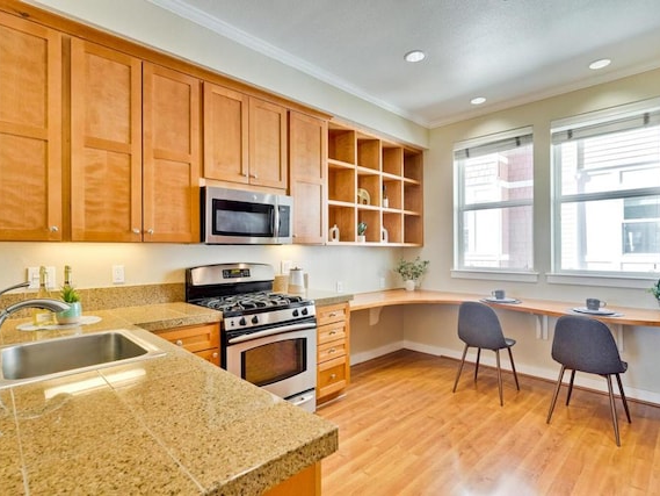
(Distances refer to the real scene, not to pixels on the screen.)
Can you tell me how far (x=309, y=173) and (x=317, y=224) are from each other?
1.49ft

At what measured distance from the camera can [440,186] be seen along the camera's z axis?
4497 mm

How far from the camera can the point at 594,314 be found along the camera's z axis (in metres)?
2.92

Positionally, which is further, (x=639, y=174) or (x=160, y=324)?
(x=639, y=174)

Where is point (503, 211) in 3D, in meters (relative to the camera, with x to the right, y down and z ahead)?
(1.90, -0.39, 4.04)

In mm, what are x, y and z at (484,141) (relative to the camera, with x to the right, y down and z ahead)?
(1719, -1187, 4132)

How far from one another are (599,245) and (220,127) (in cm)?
344

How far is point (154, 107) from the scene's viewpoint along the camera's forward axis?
2.38 meters

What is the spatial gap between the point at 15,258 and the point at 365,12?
8.50 ft

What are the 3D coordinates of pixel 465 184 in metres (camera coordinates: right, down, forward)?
(1.60, -0.75, 4.36)

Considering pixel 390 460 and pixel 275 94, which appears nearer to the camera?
pixel 390 460

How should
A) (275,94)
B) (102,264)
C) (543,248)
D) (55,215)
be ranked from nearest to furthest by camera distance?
(55,215), (102,264), (275,94), (543,248)

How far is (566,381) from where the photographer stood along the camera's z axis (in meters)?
3.49

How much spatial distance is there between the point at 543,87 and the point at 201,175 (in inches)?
128

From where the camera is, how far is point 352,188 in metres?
3.85

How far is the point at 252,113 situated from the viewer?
2.86m

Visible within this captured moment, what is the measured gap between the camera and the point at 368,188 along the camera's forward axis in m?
4.21

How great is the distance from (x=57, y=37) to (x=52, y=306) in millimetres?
1610

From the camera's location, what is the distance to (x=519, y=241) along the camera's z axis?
12.9 ft

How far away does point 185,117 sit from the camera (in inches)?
99.1

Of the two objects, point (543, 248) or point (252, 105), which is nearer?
point (252, 105)

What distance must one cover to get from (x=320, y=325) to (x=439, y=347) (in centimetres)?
210

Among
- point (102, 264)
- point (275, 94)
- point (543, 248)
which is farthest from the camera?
point (543, 248)
